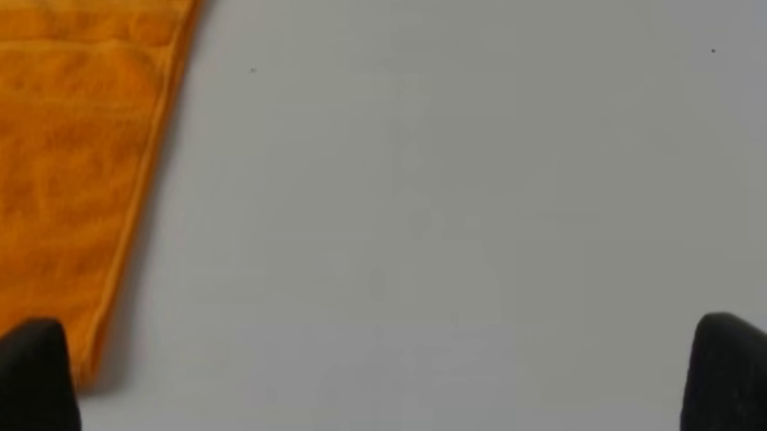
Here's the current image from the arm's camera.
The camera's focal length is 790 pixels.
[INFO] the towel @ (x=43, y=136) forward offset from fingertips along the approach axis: 36.4 centimeters.
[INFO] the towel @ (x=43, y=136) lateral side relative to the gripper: Left.
